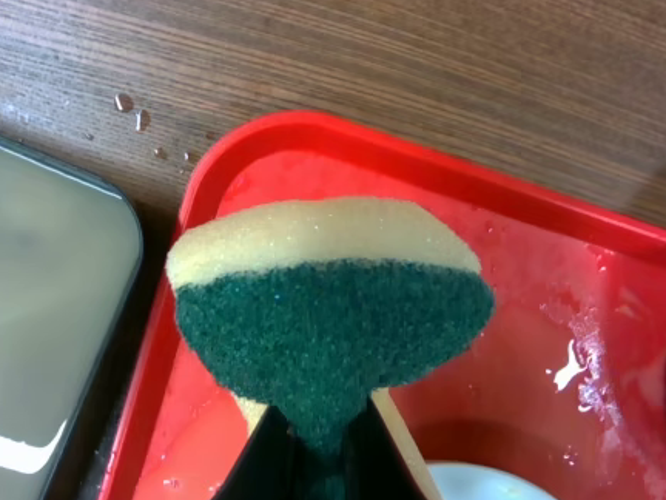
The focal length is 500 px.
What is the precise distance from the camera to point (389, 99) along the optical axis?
222 mm

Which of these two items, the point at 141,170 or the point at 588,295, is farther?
the point at 588,295

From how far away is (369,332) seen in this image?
74 millimetres

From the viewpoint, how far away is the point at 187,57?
0.21m

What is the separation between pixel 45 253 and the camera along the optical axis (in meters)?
0.21

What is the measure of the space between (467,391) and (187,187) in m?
0.16

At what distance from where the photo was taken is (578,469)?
25.3 cm

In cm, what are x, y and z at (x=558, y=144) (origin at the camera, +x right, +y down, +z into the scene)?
(10.6, -5.0, 23.4)

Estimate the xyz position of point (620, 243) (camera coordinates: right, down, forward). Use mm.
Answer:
(136, -3, 237)

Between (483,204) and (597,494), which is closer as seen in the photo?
(483,204)

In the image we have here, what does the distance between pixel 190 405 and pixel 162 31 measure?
0.530ft

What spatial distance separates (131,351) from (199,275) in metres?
0.16

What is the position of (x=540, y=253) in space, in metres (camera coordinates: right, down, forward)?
(0.097, 0.002, 0.236)

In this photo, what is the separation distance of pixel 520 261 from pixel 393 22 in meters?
0.12

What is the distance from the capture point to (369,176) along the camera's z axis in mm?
221

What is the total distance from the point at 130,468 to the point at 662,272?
26.5 cm

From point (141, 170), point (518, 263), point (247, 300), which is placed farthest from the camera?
point (518, 263)

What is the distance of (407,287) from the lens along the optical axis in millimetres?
76

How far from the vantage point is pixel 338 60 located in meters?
0.22

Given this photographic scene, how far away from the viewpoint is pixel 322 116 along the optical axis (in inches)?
7.98

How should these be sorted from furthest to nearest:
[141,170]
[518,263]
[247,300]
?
[518,263], [141,170], [247,300]

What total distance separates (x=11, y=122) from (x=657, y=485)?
1.156 feet
